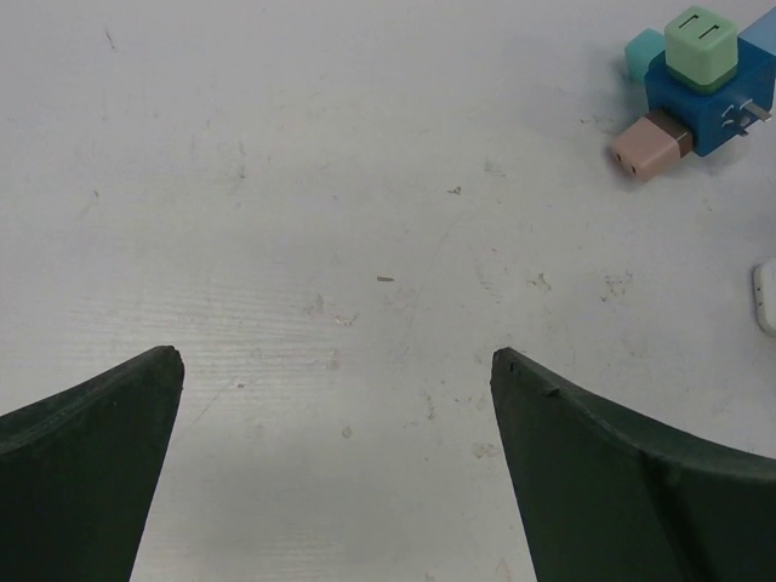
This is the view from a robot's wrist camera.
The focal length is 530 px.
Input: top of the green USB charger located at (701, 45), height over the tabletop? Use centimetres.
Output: 11.4
